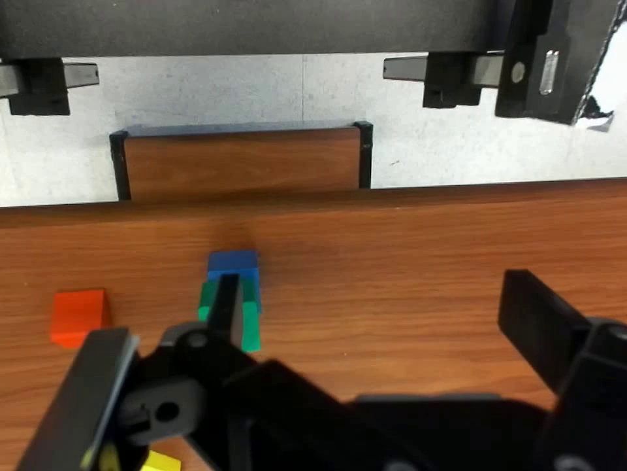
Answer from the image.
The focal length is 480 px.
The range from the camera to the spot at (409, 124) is 1.095 m.
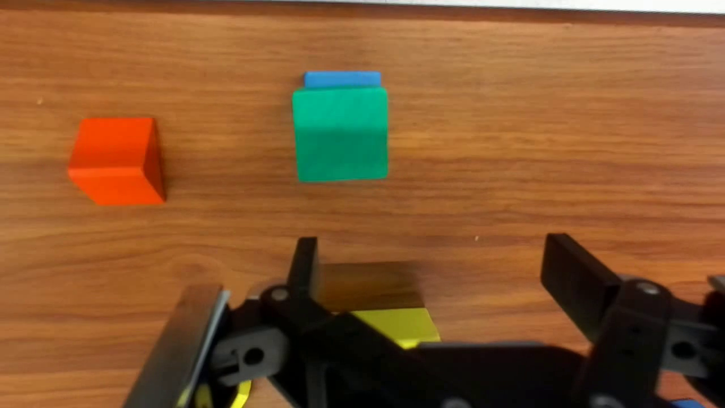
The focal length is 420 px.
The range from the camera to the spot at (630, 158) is 0.206 m.
